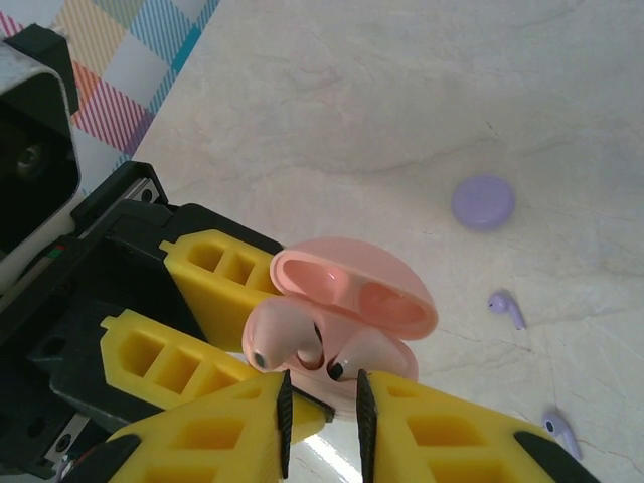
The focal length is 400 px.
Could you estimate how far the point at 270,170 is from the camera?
48.5 centimetres

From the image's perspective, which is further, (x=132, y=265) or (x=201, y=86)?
(x=201, y=86)

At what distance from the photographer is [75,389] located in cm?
9.6

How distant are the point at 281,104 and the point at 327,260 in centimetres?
44.9

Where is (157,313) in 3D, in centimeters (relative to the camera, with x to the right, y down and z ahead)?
(-6.2, 2.7, 15.2)

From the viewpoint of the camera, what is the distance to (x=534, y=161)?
0.335 meters

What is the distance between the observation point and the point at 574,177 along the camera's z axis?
1.037 ft

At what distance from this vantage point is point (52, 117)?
0.286 feet

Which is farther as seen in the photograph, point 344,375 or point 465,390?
point 465,390

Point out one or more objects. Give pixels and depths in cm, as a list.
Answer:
- counter (403, 101): 41.9 cm

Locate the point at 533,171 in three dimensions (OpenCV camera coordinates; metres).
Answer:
(0.184, -0.060, 0.333)

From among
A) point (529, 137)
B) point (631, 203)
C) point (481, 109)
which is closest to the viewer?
point (631, 203)

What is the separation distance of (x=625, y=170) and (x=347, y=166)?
0.243m

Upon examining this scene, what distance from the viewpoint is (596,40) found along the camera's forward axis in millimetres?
339

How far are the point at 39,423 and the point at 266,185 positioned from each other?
0.387 m

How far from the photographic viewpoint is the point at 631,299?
27.6cm

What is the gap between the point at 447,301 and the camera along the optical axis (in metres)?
0.338

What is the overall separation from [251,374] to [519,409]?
0.861 feet
